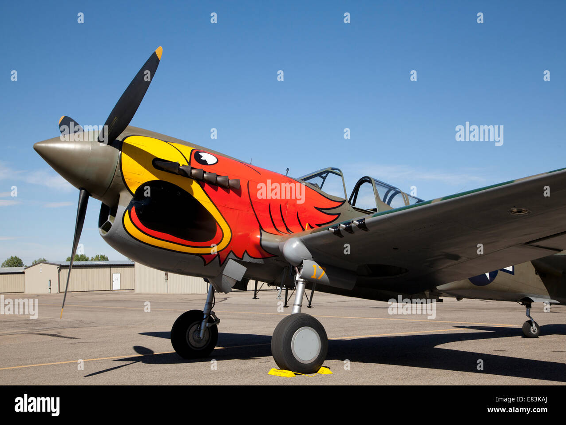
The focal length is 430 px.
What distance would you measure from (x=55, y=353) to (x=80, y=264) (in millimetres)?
53923

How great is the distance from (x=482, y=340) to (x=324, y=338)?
5736 mm

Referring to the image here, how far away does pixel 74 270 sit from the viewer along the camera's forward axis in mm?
56151

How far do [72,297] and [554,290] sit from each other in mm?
39351

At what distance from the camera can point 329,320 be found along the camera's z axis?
14937 millimetres

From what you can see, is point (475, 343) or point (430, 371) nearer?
point (430, 371)

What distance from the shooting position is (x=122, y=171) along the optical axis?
5685mm

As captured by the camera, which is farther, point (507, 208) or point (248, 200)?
point (248, 200)

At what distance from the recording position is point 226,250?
20.5 feet

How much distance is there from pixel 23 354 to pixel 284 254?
600cm

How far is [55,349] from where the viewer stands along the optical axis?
8.85 meters

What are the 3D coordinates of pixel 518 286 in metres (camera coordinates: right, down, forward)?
(5.10, 1.61, 9.30)

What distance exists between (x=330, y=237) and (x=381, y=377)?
78.4 inches

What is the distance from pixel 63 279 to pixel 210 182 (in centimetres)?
5667

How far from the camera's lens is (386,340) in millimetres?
10090

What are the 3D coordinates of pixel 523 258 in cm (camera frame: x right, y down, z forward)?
(352, 67, 629)

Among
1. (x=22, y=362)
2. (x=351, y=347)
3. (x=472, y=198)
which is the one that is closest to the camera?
(x=472, y=198)

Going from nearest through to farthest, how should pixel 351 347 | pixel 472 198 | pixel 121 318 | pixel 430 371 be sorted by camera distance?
pixel 472 198 → pixel 430 371 → pixel 351 347 → pixel 121 318

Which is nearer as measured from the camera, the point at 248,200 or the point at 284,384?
the point at 284,384

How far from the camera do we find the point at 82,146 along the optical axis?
558 centimetres

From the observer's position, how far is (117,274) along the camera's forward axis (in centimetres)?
5927

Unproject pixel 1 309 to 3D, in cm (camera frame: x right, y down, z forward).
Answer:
(-1705, 588, 2584)

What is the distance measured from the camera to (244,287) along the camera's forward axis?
7095mm
